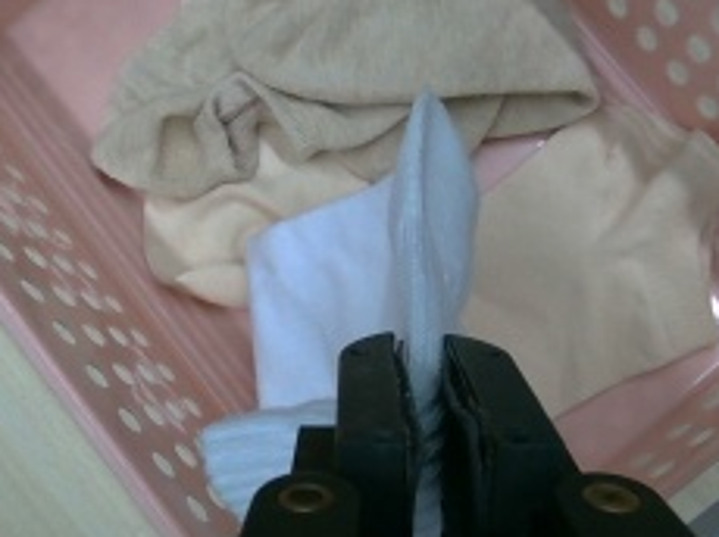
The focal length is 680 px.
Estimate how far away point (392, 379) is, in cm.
9.4
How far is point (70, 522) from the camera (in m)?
0.252
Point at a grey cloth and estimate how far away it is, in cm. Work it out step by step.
Pixel: (307, 54)
Opposite edges: (114, 94), (578, 52)
Size in pixels = √((578 − 114)² + (94 − 52)²) = 466 px
Actual size ≈ 16.3 cm
Distance from the camera = focal length × actual size / size in pixels = 680 × 16.3 / 466 = 23.8 cm
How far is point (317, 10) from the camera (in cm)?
22.6
